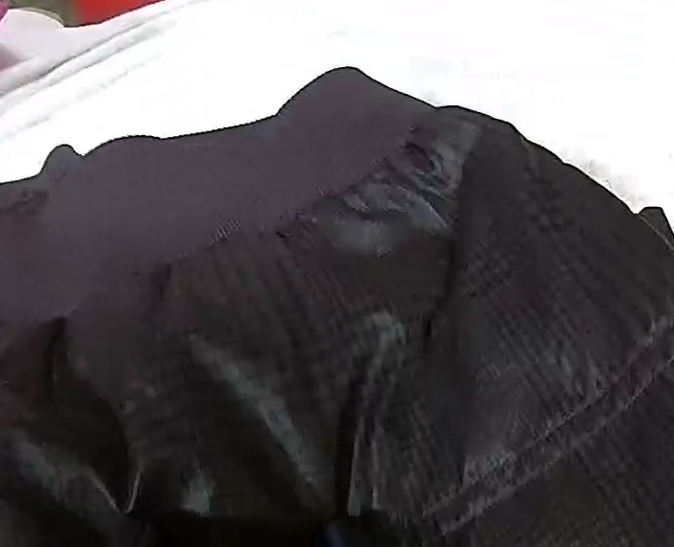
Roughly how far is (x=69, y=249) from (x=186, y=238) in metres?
0.047

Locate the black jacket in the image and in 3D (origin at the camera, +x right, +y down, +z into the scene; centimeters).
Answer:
[559,432], at (4.9, 3.2, 11.7)

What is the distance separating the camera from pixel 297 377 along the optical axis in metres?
0.127

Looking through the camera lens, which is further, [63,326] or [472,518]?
[63,326]

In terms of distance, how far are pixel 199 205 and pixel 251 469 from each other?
0.106m

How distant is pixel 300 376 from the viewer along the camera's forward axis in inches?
5.03

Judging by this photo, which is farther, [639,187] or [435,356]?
[639,187]

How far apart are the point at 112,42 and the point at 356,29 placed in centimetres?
21.5

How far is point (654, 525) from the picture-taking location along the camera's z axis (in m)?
0.099

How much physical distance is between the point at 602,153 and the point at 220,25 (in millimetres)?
299

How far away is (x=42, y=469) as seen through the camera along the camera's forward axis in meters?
0.113

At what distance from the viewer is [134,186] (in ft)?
0.689

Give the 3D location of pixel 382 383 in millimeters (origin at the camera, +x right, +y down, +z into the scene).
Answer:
(10, 24, 128)

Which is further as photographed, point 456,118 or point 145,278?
point 456,118

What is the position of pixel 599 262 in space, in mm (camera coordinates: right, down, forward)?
(66, -5, 138)

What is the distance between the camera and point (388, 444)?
0.396ft

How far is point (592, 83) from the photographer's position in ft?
0.939

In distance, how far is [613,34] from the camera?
0.325 meters
